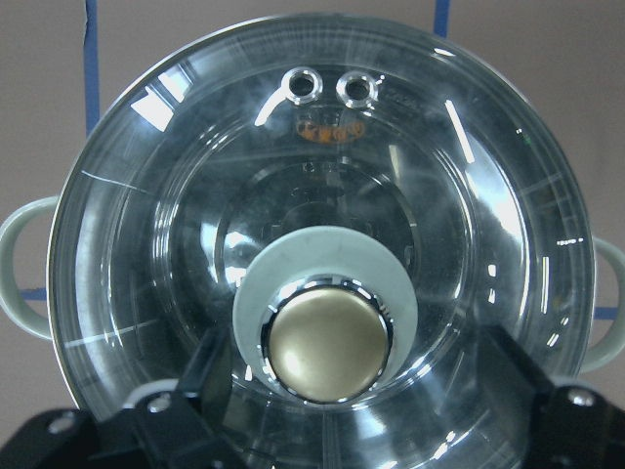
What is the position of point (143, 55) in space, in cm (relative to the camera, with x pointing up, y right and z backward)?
(12.3, -12.3, -31.5)

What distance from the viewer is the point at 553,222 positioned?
0.186m

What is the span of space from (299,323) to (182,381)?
4.3 cm

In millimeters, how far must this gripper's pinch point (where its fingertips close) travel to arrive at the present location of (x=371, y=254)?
32

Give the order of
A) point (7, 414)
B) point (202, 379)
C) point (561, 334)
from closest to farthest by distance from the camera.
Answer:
point (202, 379)
point (561, 334)
point (7, 414)

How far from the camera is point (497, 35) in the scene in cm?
31.7

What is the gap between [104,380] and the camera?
0.661 ft

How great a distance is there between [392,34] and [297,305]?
10.8 cm

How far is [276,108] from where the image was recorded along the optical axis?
7.31 inches

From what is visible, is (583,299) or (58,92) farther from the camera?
(58,92)

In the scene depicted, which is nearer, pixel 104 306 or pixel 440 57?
pixel 440 57

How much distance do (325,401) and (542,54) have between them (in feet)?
0.960

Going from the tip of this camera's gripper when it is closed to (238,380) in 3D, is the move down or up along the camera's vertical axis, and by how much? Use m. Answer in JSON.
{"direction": "down", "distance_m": 0.025}

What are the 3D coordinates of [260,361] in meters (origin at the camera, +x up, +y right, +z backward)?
(-0.042, -0.020, -0.151)

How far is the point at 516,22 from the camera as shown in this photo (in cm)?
31.6

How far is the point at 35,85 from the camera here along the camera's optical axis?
12.47 inches

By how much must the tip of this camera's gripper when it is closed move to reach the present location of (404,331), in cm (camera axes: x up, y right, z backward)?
(0.4, 1.8, -0.1)

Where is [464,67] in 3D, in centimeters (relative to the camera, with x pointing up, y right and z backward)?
(6.3, 5.5, -17.5)

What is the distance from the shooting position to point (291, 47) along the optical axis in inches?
7.00

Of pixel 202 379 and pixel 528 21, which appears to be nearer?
pixel 202 379

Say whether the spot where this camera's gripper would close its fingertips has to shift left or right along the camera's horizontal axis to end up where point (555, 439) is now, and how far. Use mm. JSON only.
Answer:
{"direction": "right", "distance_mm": 32}

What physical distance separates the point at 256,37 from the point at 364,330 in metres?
0.117

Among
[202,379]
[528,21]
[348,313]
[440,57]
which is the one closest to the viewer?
[202,379]

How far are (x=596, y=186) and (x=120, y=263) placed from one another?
1.062 ft

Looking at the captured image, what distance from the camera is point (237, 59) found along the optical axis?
0.586 ft

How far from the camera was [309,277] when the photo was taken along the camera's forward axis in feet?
0.490

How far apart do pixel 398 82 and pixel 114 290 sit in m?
0.151
